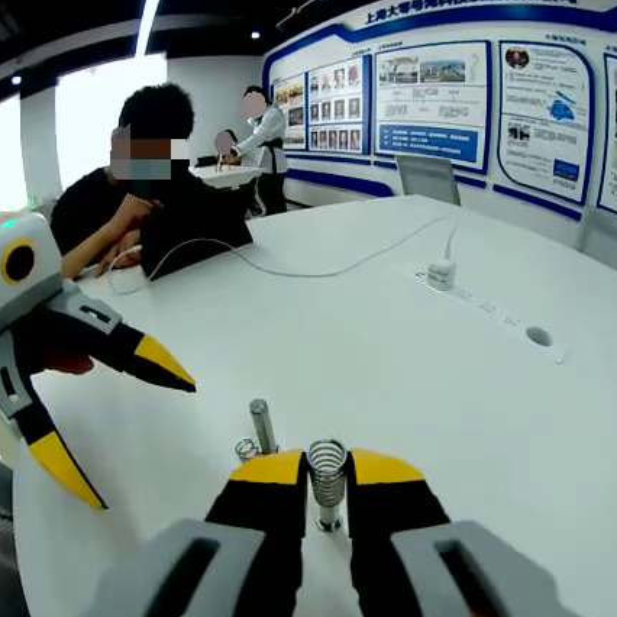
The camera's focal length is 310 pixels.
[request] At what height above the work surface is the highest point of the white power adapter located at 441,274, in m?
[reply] 0.042 meters
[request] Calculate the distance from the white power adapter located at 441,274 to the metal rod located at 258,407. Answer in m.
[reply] 0.331 meters
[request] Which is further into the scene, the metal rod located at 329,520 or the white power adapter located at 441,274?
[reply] The white power adapter
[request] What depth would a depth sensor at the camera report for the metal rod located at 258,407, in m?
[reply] 0.177 meters
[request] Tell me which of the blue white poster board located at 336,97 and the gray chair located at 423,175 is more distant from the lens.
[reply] The blue white poster board
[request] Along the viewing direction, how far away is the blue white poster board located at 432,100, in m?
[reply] 1.920 meters
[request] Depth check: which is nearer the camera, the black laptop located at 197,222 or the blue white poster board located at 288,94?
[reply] The black laptop
